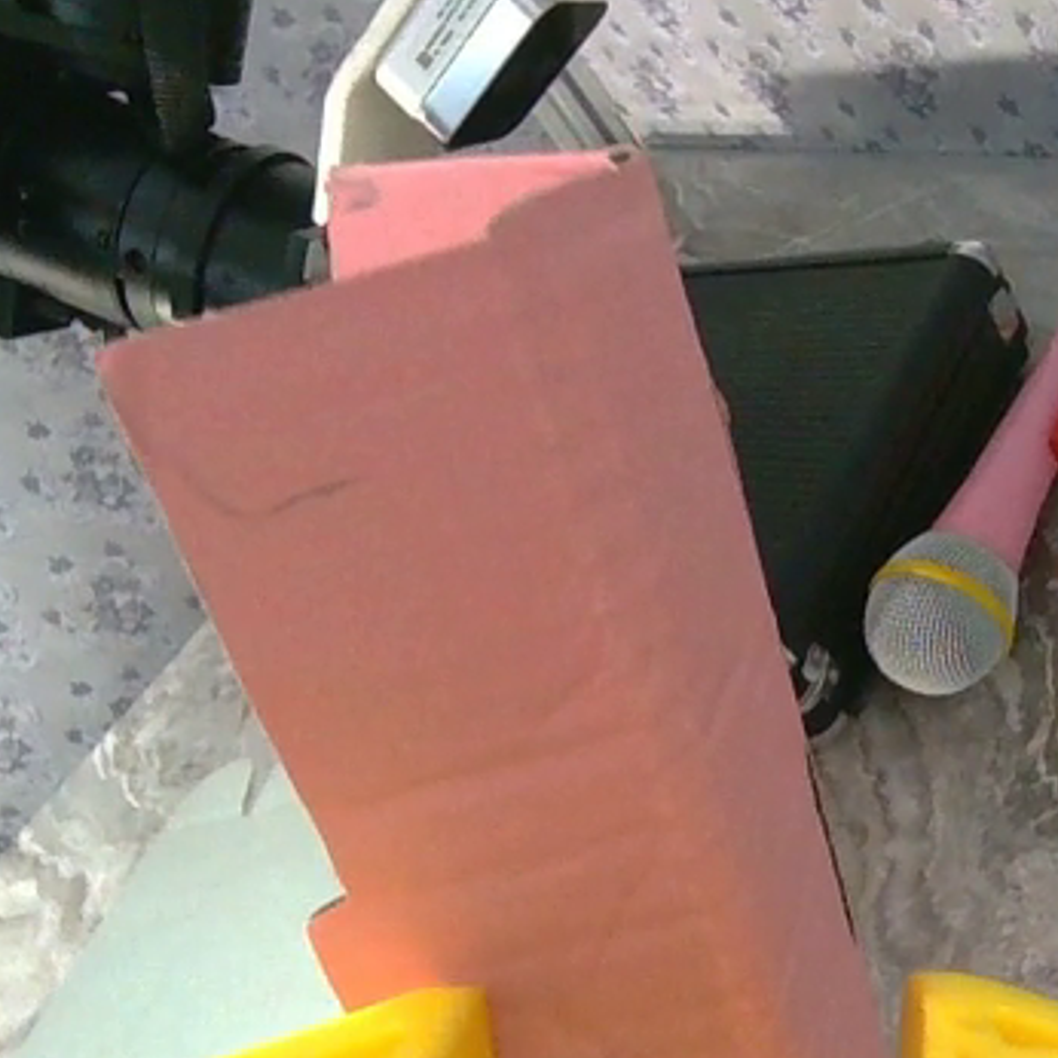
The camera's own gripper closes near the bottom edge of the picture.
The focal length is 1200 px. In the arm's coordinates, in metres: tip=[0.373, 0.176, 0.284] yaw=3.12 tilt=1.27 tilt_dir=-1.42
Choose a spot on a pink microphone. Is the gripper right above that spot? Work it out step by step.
Pink microphone: pixel (943, 597)
Going straight down, the gripper lands at: (699, 1037)
Gap right in the image ~ -0.021 m (measured parallel to the ground, though from here the point appears right of the landing spot)
Gap up in the image ~ 0.235 m
Image right, in the arm's axes = (cos(yaw), sin(yaw)) = (cos(3.12), sin(3.12)) = (-1.000, 0.022)
Image up, in the arm's axes = (-sin(yaw), cos(yaw)) = (-0.022, -1.000)
Move = gap right * image right + gap up * image up = -0.021 * (-1.000, 0.022) + 0.235 * (-0.022, -1.000) = (0.016, -0.235) m
Goal = tip + move = (0.373, 0.176) + (0.016, -0.235) = (0.389, -0.059) m
Distance to move = sqrt(0.016**2 + (-0.235)**2) = 0.236 m
Lined up (within 0.02 m)? 0.236 >= 0.02, so no
